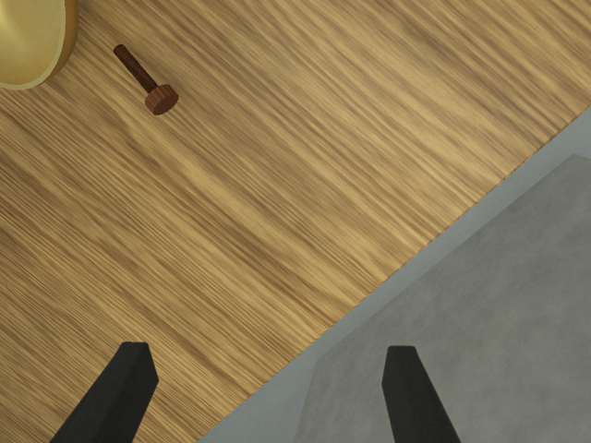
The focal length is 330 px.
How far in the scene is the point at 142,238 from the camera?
258 mm

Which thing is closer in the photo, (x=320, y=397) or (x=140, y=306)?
(x=140, y=306)

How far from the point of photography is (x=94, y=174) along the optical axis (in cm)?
24.8

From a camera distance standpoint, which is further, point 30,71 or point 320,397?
point 320,397

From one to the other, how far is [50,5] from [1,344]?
371 mm

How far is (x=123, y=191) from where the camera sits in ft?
0.808

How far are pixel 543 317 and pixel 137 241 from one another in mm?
564

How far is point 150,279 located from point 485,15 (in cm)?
27.9

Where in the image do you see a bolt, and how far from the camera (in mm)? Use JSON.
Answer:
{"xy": [157, 94], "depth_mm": 191}

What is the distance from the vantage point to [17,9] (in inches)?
8.35

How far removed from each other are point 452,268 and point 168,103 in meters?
0.792

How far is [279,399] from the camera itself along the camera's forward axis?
4.135 feet

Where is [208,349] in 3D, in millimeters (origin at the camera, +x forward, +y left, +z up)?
(282, 75, -110)

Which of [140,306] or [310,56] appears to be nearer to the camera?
[310,56]

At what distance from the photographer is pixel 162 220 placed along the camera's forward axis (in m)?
0.246

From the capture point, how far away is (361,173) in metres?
0.192

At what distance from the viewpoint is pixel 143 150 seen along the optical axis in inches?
9.00

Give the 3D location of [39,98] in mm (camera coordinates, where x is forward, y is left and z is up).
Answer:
(237, 185, 89)
